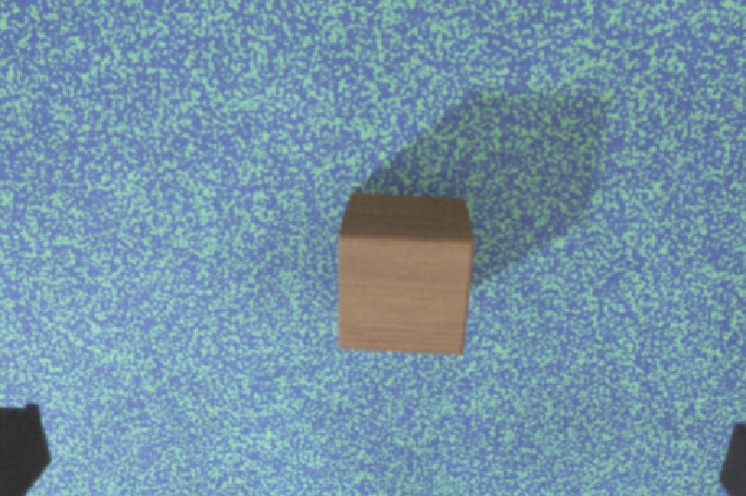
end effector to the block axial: 86 mm.
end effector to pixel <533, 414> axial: 124 mm.
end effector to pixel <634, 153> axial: 121 mm.
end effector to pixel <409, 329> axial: 86 mm.
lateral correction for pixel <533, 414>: Right.
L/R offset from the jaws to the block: 3 mm right.
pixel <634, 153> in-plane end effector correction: 76 mm right, then 13 mm up.
